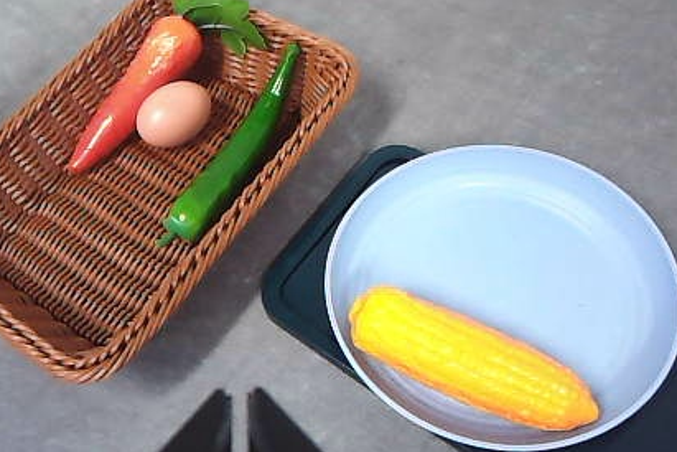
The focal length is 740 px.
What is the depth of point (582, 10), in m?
0.579
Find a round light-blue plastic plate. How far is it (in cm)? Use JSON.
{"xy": [519, 235], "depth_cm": 47.6}
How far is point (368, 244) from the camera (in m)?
0.480
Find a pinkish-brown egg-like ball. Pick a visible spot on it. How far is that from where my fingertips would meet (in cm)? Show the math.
Where the fingertips would meet: at (241, 410), depth ≈ 12.3 cm
Pinkish-brown egg-like ball: at (173, 116), depth ≈ 52.7 cm
Forward = object depth − fingertip depth = 52.7 − 12.3 = 40.4 cm
Right of the fingertips ≈ -4.5 cm
Down from the fingertips ≈ -11.2 cm
Distance = √(forward² + right² + down²) = √(40.4² + (-4.5)² + (-11.2)²) = 42.2 cm
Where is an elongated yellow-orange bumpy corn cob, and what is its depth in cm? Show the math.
Location: (475, 358)
Edges: (457, 399), (491, 327)
Span in the image = √((491 − 457)² + (399 − 327)²) = 80 px
Physical span ≈ 4.3 cm
Depth = focal length × physical span ÷ span in the image = 740 × 4.3 ÷ 80 = 39.8 cm
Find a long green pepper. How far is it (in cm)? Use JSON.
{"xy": [229, 160], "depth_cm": 51.0}
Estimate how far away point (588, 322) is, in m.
0.439
